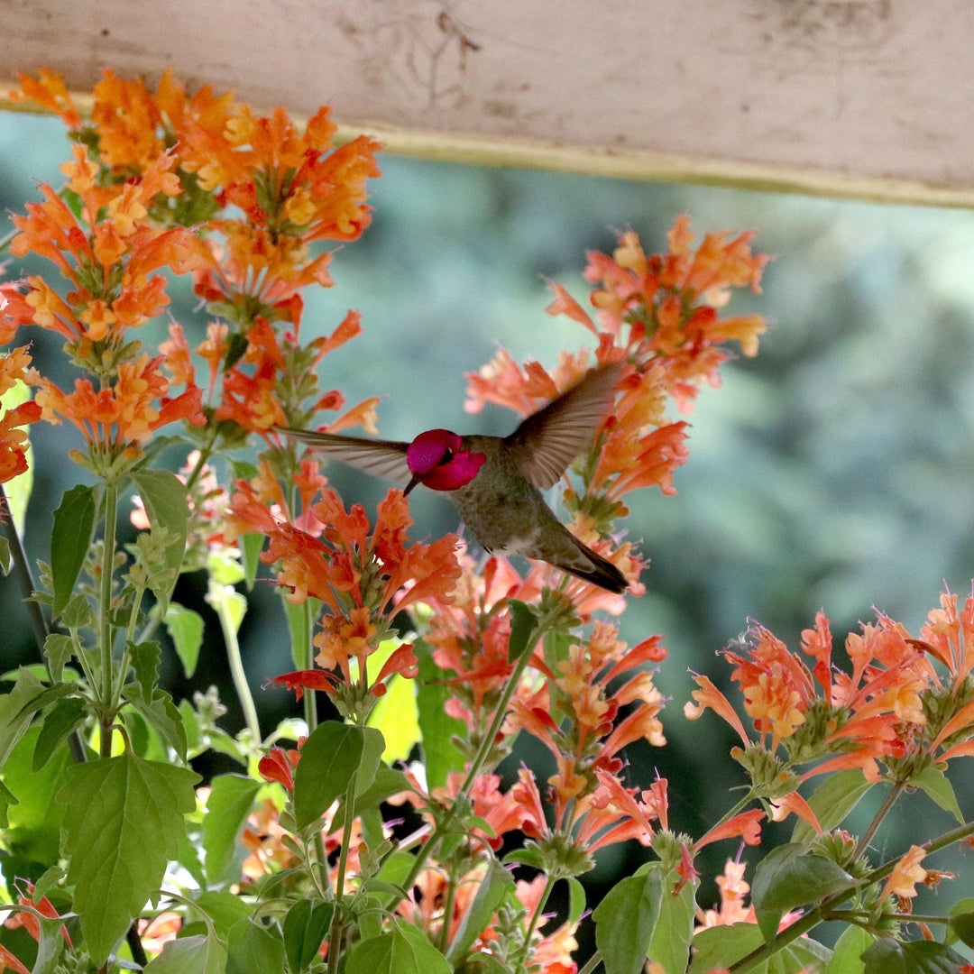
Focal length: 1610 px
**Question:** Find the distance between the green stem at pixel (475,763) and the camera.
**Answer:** Approximately 52.4 centimetres.

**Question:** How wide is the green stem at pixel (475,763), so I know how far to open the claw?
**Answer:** Somewhere near 0.3 centimetres.

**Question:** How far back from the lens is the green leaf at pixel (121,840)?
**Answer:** Close to 45.8 centimetres.

